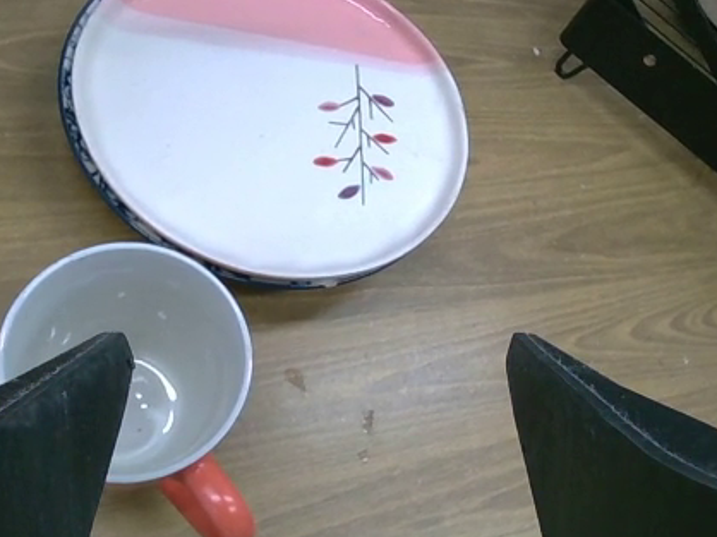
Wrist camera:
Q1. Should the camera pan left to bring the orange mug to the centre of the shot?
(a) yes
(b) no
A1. a

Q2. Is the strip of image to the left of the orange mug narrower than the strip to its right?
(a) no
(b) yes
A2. b

